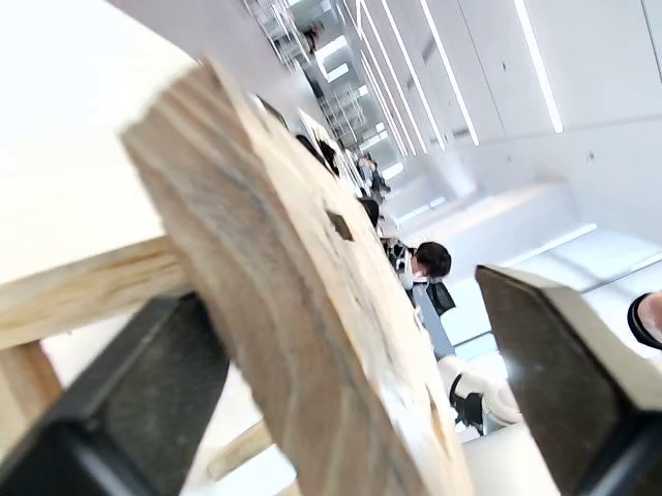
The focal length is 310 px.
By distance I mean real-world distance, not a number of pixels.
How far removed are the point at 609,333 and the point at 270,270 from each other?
68 mm

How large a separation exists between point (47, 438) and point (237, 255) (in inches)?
1.67

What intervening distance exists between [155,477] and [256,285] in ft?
0.127

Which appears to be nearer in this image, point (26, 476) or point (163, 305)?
point (26, 476)

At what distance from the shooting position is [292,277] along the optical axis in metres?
0.069

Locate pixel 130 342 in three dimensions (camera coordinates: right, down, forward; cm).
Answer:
(-3.8, 1.4, 5.6)

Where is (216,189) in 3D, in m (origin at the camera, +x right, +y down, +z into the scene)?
(-0.029, -0.017, 0.072)

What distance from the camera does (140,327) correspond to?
6.0cm

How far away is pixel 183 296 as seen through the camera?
0.070 meters

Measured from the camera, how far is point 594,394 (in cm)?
5.3

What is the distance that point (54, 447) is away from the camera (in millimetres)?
43

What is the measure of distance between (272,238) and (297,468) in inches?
2.07

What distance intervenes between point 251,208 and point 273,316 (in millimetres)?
25

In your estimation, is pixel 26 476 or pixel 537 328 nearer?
pixel 26 476

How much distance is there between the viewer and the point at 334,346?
0.210 ft

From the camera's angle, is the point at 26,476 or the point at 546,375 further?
the point at 546,375

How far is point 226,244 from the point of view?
2.82 inches

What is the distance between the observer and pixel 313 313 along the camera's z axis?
6.6 centimetres

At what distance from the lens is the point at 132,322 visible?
61 mm

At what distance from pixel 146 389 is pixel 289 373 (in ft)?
0.090

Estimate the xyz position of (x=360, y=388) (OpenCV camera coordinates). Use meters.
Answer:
(0.004, 0.025, 0.064)
